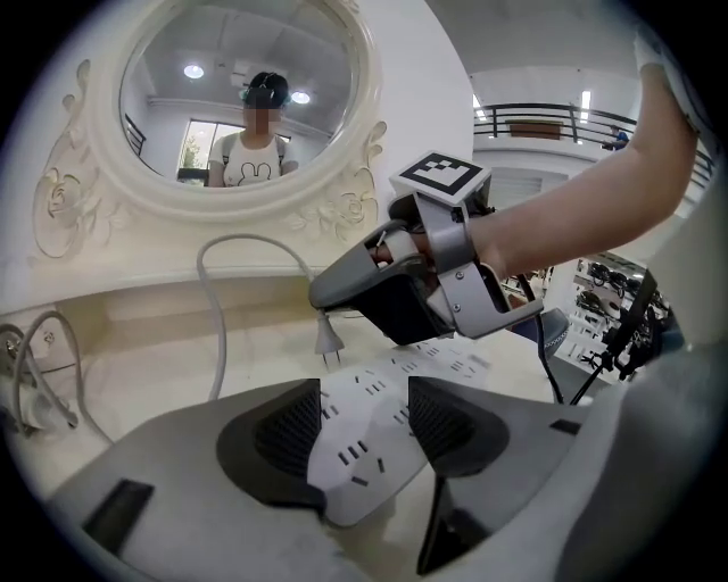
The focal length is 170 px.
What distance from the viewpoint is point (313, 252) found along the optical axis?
0.324 metres

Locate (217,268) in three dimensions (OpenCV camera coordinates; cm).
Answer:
(-15.0, -2.2, 14.2)

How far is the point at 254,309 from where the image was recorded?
0.855 ft

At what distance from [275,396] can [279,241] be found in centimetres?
27.3

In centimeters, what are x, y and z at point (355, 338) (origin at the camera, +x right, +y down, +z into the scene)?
(-1.4, 6.9, 23.9)

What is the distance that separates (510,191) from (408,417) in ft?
12.160

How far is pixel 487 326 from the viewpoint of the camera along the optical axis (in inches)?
3.75

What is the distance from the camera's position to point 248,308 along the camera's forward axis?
260mm

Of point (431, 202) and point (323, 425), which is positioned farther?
point (431, 202)

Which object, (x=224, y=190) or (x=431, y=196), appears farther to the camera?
(x=224, y=190)

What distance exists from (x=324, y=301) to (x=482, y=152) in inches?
141.81

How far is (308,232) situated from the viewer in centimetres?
30.7

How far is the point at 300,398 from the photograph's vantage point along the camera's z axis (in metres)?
0.071

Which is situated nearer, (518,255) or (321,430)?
(321,430)

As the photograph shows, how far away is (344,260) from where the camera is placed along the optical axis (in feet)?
0.461

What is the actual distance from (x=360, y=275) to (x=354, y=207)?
0.261m

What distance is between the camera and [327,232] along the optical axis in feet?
1.081

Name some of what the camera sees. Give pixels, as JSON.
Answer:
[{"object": "power strip", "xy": [444, 367]}]
